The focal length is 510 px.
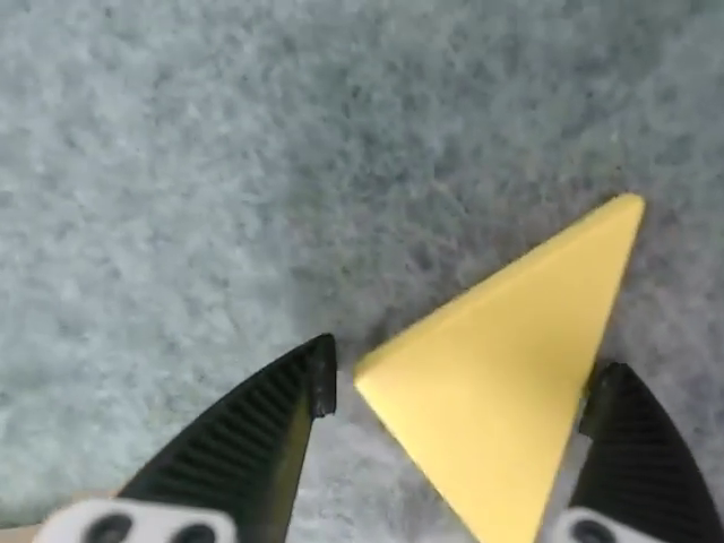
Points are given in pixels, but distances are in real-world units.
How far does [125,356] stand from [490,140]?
11.5cm

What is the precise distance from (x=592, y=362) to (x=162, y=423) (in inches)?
4.64

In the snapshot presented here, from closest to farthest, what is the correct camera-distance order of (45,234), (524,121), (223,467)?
(223,467)
(524,121)
(45,234)

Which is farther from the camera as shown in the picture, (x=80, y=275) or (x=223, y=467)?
(x=80, y=275)

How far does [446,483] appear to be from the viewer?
13.4 cm

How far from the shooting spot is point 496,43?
0.107 meters

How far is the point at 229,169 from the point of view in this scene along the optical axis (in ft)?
0.407

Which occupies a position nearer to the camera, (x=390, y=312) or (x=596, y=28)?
(x=596, y=28)

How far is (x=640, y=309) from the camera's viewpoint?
0.120 m

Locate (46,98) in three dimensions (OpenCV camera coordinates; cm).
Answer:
(-7.5, -4.1, 12.5)

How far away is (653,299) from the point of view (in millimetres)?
119

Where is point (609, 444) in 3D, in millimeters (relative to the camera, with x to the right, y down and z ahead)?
(45, 32, 92)

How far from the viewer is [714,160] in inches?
4.24

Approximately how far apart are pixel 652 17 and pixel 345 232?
0.077 meters

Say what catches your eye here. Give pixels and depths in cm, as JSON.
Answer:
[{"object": "yellow triangle", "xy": [509, 375], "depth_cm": 12.6}]

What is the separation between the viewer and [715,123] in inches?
4.15

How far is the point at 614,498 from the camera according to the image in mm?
81

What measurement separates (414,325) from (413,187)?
35 millimetres
